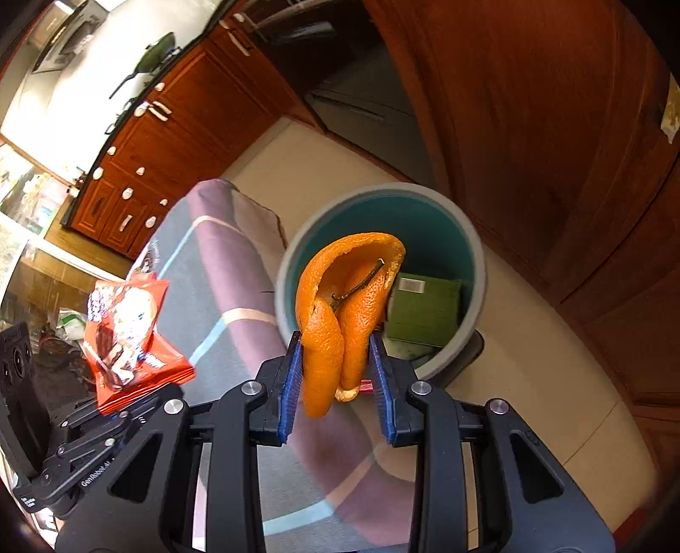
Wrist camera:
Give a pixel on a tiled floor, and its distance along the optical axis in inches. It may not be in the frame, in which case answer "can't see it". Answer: (531, 403), 17 inches
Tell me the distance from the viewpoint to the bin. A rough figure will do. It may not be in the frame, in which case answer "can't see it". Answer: 9 inches.
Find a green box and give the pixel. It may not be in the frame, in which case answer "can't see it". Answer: (422, 310)
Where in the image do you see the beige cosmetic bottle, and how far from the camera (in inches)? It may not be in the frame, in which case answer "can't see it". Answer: can't see it
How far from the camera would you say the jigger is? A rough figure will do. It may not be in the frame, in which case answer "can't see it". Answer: can't see it
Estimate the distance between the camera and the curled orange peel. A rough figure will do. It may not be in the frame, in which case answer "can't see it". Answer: 5 inches.
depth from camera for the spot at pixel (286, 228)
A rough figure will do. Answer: 39 inches.
